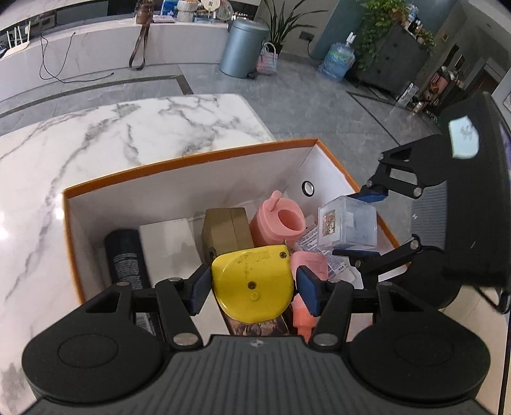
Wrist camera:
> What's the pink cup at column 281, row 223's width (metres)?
0.056 metres
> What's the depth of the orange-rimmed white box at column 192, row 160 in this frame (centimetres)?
21.4 centimetres
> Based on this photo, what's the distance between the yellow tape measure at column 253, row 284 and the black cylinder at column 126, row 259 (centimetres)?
15.2 centimetres
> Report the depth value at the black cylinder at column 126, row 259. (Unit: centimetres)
21.9 centimetres
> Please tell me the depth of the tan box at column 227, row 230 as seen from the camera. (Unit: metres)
0.246 metres
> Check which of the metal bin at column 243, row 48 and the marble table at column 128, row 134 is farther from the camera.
The metal bin
